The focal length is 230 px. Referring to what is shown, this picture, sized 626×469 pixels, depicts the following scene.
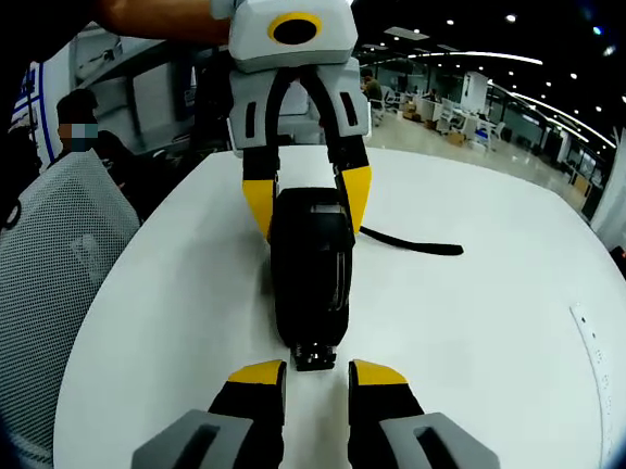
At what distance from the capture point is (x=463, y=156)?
290.2 centimetres

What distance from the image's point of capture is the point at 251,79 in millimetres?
134

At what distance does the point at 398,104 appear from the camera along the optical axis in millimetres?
4467

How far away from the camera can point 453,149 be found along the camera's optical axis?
10.441 ft

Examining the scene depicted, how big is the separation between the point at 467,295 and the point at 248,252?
8.88 inches

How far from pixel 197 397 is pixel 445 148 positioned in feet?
13.383

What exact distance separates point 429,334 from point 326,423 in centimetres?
10.4

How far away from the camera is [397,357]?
0.463 ft

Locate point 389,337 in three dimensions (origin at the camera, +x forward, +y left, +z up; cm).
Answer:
(15.5, -5.8, -7.7)

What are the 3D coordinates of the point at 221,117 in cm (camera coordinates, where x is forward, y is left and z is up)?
(85.8, 40.2, 51.6)

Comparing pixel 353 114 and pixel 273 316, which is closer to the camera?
pixel 353 114

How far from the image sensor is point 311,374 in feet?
0.441

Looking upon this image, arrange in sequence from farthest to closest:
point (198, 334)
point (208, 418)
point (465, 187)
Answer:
point (465, 187)
point (198, 334)
point (208, 418)

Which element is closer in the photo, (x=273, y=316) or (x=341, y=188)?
(x=341, y=188)

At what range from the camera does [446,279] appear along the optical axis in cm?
19.8

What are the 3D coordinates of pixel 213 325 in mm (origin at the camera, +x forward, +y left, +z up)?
(162, 80, -72)

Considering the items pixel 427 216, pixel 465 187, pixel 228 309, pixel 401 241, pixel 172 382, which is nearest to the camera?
pixel 172 382

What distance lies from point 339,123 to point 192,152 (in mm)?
1065

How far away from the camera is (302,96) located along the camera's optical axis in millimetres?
994

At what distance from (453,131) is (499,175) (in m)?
4.113

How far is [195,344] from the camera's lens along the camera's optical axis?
0.480 feet

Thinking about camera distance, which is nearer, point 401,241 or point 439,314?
point 439,314

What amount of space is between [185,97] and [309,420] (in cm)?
275.0
